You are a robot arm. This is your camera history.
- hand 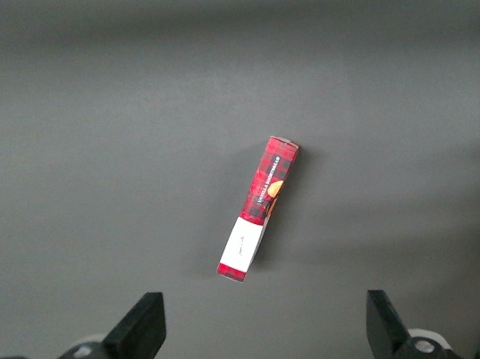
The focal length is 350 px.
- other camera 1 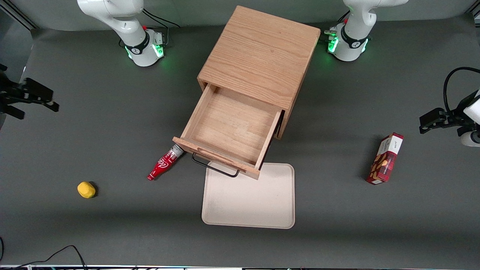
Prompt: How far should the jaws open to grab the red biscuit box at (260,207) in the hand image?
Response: approximately 4.1 centimeters

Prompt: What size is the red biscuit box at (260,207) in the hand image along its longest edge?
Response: approximately 21.5 centimeters

